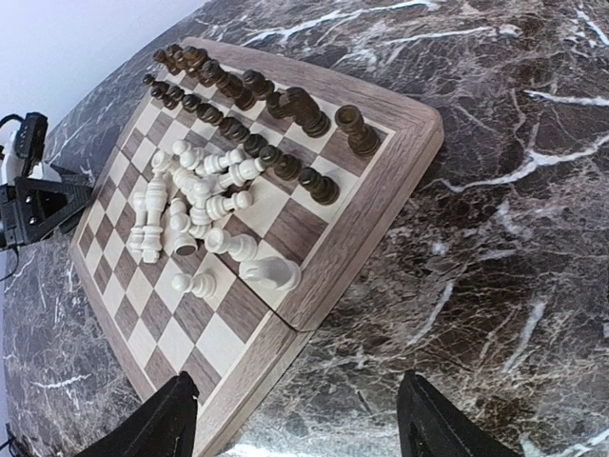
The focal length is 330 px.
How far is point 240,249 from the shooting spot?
18.1 centimetres

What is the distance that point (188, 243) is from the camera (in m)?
0.211

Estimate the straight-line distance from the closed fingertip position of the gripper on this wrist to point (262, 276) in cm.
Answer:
7.5

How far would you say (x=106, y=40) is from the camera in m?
0.411

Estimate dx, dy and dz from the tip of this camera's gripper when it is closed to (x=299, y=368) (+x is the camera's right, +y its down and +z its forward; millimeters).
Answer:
(2, 36, 99)

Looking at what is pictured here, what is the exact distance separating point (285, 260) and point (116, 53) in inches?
20.21

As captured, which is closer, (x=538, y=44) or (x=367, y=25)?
(x=538, y=44)

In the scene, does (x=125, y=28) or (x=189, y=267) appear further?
(x=125, y=28)

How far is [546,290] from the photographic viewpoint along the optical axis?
0.442ft

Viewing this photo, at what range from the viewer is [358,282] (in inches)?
7.38

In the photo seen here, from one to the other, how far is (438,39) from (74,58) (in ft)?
1.873

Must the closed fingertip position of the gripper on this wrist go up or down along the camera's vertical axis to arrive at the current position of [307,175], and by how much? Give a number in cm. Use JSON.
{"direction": "up", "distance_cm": 7.9}

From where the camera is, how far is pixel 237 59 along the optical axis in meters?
0.240

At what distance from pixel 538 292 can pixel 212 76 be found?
0.780 ft

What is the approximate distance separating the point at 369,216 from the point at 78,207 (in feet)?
0.927

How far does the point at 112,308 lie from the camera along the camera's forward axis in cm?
25.5

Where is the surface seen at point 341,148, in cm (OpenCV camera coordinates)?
(2.5, -4.5, 17.6)

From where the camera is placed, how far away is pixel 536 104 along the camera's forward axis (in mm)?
153

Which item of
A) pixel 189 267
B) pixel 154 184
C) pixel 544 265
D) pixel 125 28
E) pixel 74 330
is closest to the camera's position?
pixel 544 265

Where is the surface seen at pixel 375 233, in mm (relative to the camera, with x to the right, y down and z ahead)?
(41, 2, 164)

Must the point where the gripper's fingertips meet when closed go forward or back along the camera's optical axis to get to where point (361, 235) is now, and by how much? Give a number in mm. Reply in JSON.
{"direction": "forward", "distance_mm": 68}

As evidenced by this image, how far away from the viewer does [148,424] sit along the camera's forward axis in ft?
0.213

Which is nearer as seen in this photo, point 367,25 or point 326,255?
point 326,255

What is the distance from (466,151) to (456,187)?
0.92 inches

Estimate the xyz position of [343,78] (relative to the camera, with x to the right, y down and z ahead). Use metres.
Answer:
(0.029, -0.093, 0.186)

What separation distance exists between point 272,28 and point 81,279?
0.325 metres

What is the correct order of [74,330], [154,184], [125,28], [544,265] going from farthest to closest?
[125,28], [74,330], [154,184], [544,265]
